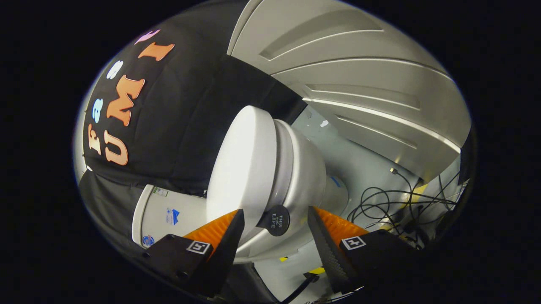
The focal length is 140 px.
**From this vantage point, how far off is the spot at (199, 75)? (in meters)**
Estimated at 0.661 metres.

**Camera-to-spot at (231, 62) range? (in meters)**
Around 0.685 metres.

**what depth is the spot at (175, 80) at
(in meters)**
Depth: 0.592 metres.

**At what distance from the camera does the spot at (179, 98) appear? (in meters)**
Its depth is about 0.698 metres.

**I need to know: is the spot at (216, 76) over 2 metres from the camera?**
No

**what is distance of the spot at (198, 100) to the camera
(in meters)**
The camera is 0.774 metres from the spot at (198, 100).

